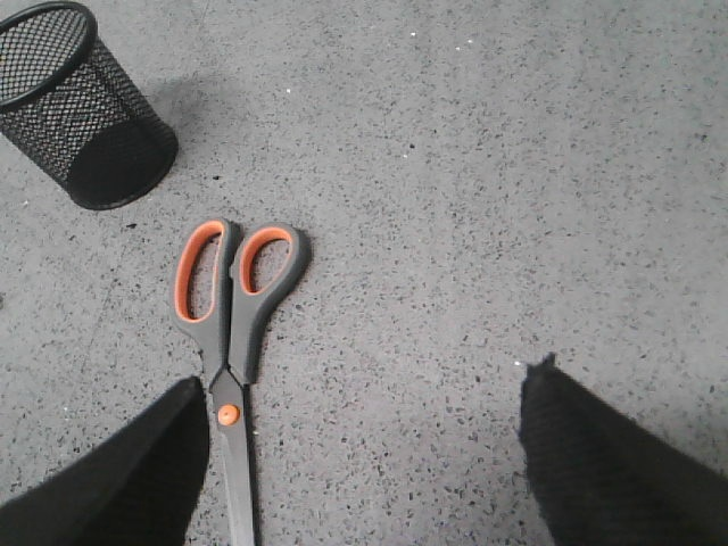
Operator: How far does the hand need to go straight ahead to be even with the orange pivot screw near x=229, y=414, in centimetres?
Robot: 12.7 centimetres.
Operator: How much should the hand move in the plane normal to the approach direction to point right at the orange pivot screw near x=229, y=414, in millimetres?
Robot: Left: 65 millimetres and down: 92 millimetres.
